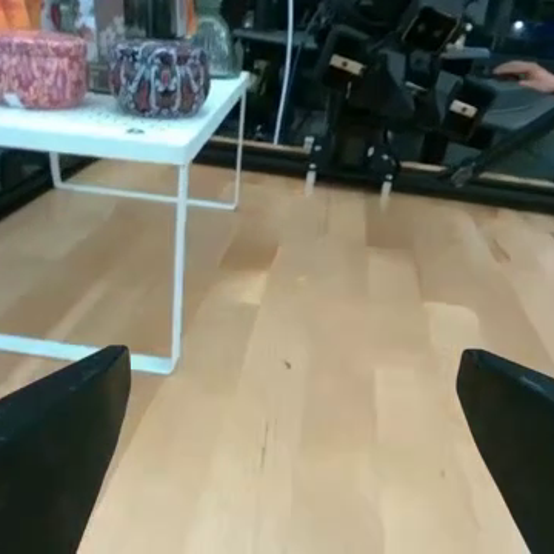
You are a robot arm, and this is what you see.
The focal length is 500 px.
1. What would a ruler say the round patterned tin located at (157,68) is, lengthwise? Reply in plain English.
I'd guess 2.4 inches.
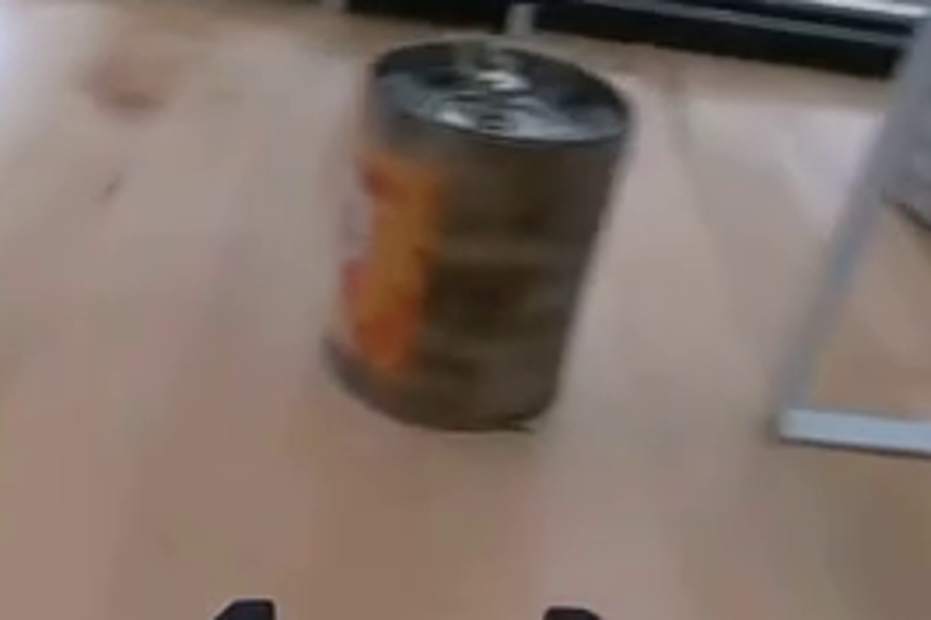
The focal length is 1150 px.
2. What would a ruler say the can located at (495,141) is, lengthwise? Reply in plain English.
I'd guess 4.3 inches.
